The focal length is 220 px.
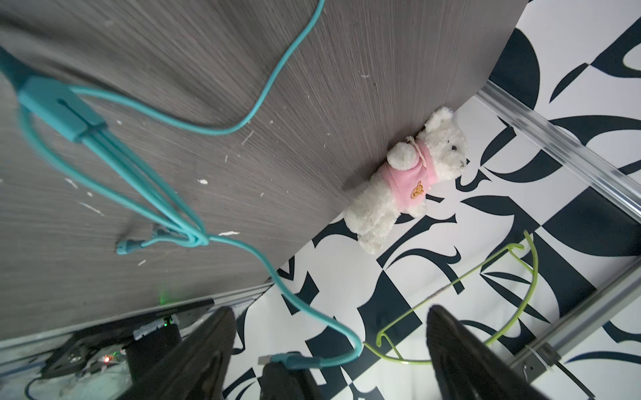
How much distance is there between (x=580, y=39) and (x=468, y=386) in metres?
0.573

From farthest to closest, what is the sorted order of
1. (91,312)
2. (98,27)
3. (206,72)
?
1. (91,312)
2. (206,72)
3. (98,27)

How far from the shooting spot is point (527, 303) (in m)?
0.466

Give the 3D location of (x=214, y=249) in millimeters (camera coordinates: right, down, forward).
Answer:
(-155, 74, 309)

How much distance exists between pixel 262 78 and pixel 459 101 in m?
0.499

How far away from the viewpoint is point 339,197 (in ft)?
1.568

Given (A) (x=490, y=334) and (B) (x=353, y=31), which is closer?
(B) (x=353, y=31)

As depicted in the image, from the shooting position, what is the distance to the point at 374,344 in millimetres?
526

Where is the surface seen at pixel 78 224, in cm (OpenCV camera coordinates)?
(-18.2, 2.2, 16.4)

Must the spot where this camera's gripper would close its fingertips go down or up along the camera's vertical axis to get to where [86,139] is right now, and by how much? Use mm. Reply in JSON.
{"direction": "up", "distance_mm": 71}

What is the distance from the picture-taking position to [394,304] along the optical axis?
0.536 metres

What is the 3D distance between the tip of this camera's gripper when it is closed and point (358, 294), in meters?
0.513

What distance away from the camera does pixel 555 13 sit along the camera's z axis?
1.235ft

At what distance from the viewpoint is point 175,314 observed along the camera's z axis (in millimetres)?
349

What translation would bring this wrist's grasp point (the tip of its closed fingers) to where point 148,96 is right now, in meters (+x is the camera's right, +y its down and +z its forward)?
(-0.106, -0.104, 0.037)

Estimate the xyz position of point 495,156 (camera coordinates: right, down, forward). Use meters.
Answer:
(0.420, -0.084, 0.555)

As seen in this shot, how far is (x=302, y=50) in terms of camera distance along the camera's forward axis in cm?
17.2

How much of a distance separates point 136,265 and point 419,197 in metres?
0.476

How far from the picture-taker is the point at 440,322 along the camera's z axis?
0.267 ft

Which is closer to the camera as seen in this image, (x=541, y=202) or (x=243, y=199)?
(x=243, y=199)

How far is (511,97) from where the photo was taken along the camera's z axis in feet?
1.799

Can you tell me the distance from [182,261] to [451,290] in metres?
0.535

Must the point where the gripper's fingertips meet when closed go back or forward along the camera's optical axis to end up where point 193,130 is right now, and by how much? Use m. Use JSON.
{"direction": "forward", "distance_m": 0.069}

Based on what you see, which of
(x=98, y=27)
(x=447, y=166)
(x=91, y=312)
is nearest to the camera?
(x=98, y=27)

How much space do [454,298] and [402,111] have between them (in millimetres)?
410

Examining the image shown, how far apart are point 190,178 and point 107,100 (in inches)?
3.21

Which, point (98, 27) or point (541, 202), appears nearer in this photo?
point (98, 27)
